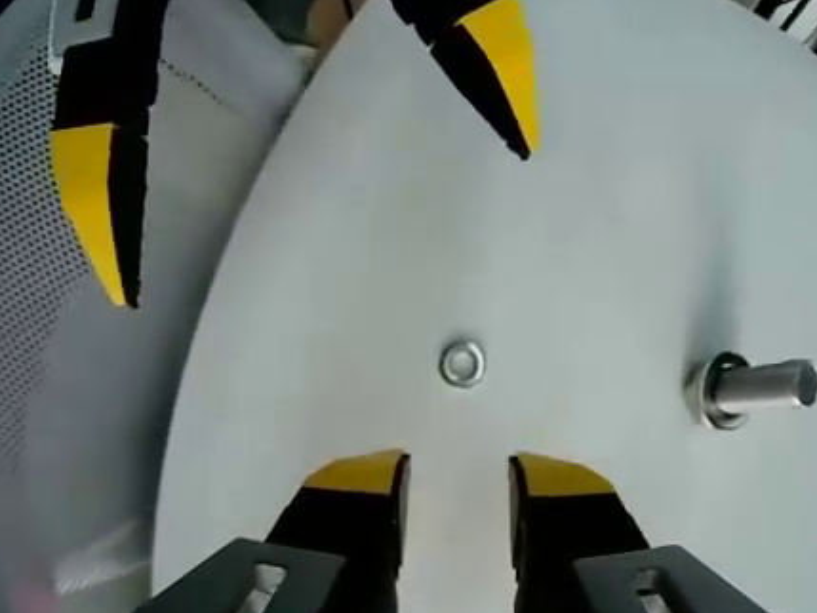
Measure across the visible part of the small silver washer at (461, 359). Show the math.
Actual span ≈ 2.0 cm
Edges: (461, 339), (461, 387)
Span in pixels = 387 − 339 = 48 px
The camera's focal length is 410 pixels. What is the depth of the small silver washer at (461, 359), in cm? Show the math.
Distance = focal length × actual span ÷ span in pixels = 410 × 2.0 ÷ 48 = 17.1 cm
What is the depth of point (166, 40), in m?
0.14
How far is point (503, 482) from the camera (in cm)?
15.0
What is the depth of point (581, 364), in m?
0.16
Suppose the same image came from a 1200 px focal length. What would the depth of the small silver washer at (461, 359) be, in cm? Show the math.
Distance = focal length × actual span ÷ span in pixels = 1200 × 2.0 ÷ 48 = 50.0 cm
